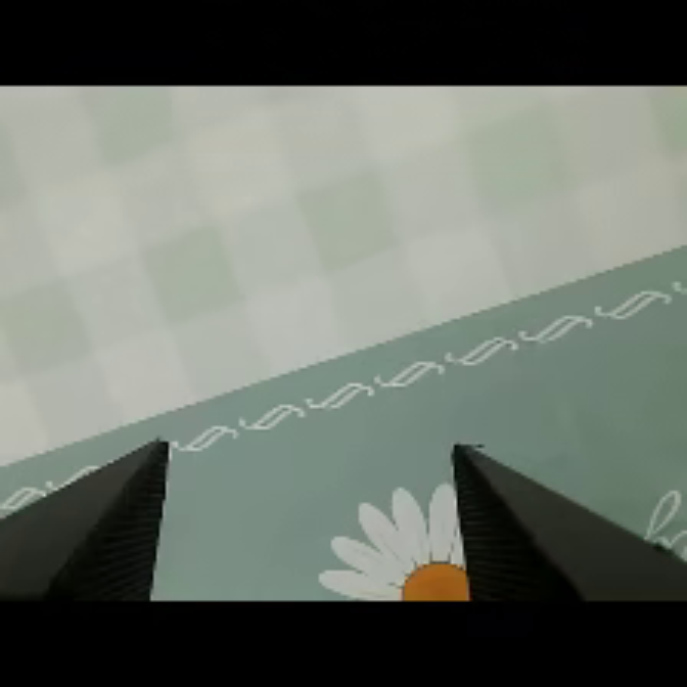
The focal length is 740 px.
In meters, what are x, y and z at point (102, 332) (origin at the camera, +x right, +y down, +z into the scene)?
(-0.104, -0.011, 0.352)

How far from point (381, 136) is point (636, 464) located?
0.625ft

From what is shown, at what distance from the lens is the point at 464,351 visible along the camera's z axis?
339 millimetres

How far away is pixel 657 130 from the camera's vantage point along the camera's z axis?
314mm

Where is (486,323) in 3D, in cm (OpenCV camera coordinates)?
(7.5, -1.5, 33.6)

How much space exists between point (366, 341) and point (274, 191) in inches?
3.16

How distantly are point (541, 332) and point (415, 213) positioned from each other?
0.079 metres

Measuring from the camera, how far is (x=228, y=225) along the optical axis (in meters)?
0.336

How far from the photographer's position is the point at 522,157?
0.320 metres

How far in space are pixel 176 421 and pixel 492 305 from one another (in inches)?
6.28

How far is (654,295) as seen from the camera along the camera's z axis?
1.074 ft

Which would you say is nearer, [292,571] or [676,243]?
[676,243]

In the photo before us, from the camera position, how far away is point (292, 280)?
0.339 metres

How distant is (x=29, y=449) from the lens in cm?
36.8

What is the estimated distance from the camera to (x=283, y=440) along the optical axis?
354 millimetres

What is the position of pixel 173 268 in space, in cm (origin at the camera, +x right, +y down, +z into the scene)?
(-6.8, -4.1, 34.2)

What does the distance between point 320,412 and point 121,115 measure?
0.536ft

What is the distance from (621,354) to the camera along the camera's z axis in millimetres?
333

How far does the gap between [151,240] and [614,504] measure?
0.817 ft

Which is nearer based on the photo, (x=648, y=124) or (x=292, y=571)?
(x=648, y=124)
